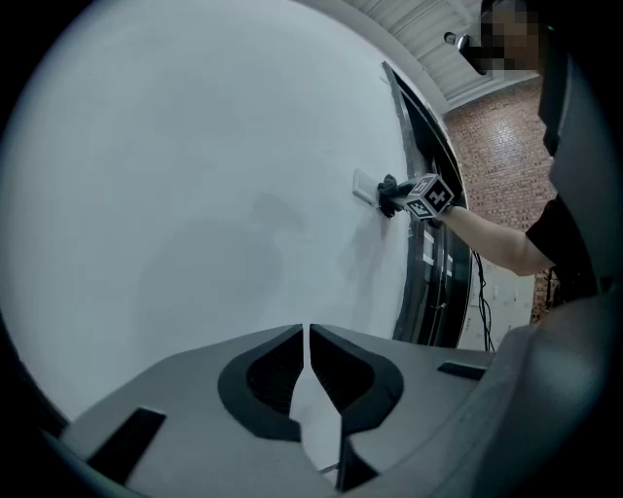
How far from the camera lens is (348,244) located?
1.142ft

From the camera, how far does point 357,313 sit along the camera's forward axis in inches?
13.61

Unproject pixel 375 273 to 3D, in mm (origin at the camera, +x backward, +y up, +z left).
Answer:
(-384, -83, -178)

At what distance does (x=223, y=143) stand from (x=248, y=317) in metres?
0.335

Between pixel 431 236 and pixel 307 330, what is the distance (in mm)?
1260

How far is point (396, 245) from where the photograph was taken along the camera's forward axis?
44.3 centimetres

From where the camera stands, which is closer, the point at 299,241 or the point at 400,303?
the point at 299,241

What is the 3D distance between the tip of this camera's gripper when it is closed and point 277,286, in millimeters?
170

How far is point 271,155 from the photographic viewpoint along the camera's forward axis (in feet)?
0.903

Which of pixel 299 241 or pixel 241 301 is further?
pixel 299 241

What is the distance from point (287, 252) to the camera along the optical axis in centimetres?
27.8

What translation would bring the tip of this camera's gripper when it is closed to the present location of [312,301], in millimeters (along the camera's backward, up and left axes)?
(-183, -65, 4)

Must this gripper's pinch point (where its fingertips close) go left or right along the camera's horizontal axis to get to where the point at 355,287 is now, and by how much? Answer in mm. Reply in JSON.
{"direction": "right", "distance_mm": 103}

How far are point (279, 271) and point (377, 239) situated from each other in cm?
28.7

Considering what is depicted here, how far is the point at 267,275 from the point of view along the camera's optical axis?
0.842ft

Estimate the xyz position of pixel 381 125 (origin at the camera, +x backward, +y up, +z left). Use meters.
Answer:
(-0.496, 0.509, -0.301)

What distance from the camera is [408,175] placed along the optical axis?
533mm

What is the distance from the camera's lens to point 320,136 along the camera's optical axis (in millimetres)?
339

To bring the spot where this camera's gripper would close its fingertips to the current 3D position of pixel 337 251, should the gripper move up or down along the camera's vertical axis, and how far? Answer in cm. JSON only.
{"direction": "up", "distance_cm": 3.6}

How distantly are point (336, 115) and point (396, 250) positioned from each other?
480 millimetres

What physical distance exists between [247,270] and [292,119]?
0.373 m

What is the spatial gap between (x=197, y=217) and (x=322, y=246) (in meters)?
0.245

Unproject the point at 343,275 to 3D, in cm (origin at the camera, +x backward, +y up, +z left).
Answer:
(-33.3, -7.4, -7.4)

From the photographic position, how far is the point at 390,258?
0.423 meters

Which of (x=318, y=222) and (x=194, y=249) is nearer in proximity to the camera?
(x=194, y=249)

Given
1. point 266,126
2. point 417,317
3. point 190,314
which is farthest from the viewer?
point 417,317

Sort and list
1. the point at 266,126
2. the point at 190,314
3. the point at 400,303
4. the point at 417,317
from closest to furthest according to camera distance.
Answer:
the point at 190,314
the point at 266,126
the point at 400,303
the point at 417,317
